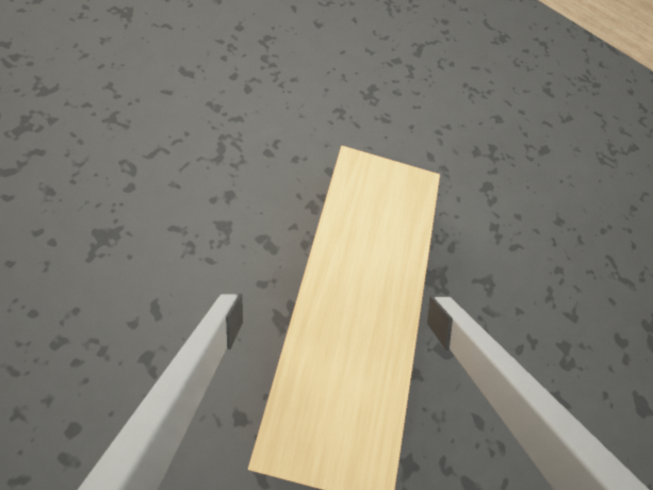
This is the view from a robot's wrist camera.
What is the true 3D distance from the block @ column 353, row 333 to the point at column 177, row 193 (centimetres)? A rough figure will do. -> 12 centimetres
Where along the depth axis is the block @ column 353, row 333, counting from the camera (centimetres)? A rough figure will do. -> 14 centimetres
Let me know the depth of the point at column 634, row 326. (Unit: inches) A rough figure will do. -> 7 inches
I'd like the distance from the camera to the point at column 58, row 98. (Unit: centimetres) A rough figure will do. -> 19 centimetres
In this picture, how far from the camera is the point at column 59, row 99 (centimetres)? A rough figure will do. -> 19 centimetres
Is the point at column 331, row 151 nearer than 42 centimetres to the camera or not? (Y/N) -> Y
